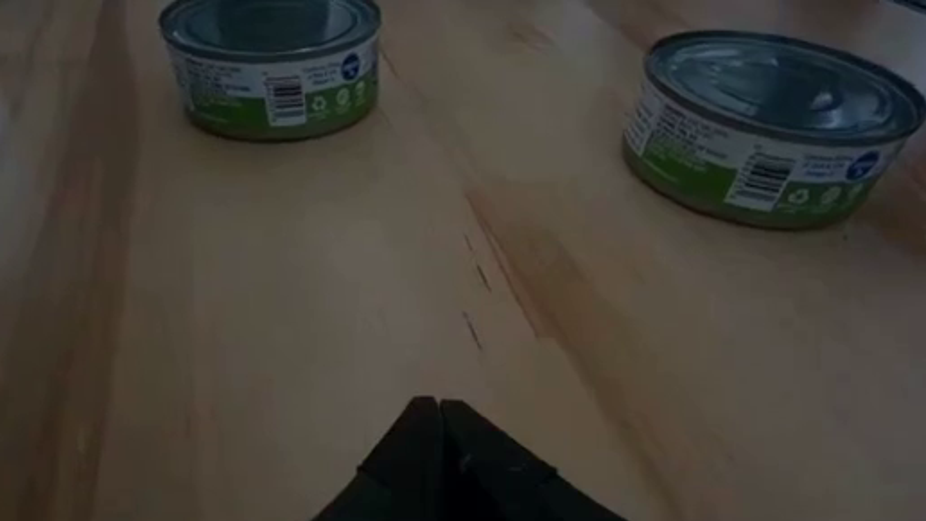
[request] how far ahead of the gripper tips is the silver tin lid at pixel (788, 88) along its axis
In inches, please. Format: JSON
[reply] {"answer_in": 4.3}
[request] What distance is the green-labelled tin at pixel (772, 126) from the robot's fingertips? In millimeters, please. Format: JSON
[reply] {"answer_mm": 139}
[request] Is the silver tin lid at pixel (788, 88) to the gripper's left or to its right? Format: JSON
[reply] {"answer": "right"}
